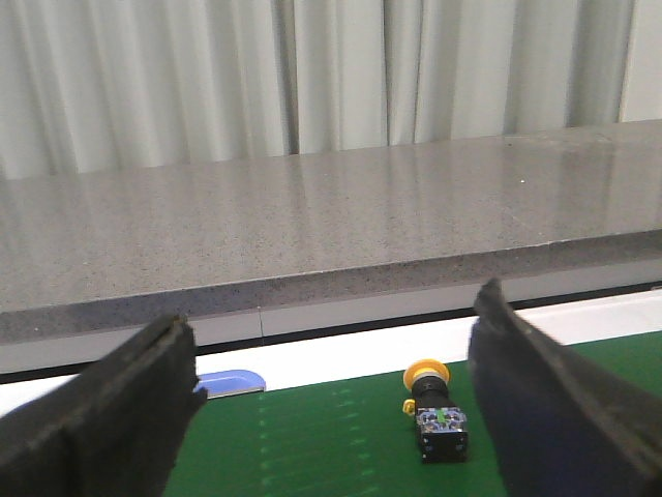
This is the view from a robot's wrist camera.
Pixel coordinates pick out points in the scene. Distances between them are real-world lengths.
Measured point to point, the spot at column 349, row 442 and the spot at column 428, row 313 are 28.9 centimetres apart.
Measured point to point, the spot at column 11, row 103 and the spot at column 49, row 98 are 7.0 centimetres apart.
Measured point to point, the spot at column 400, row 225 and the spot at column 583, row 79 are 79.6 centimetres apart.
